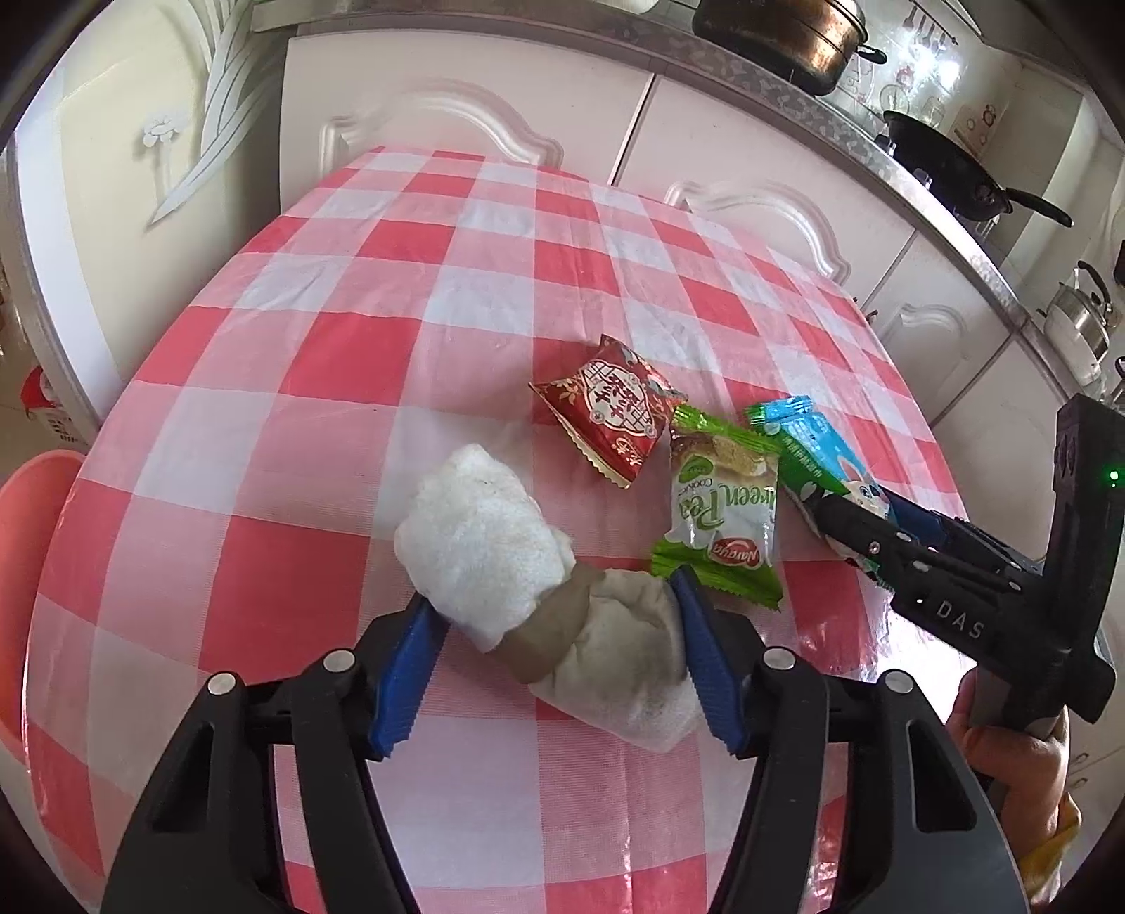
**Question:** Cropping in from just one edge, from which edge, bottom or top, would the red snack packet near column 615, row 408 survive longer than the white tissue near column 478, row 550?
**Answer:** bottom

**Question:** If someone viewed this photo upside down, would the white tissue look lower than the red snack packet near column 615, row 408 to them?
**Answer:** no

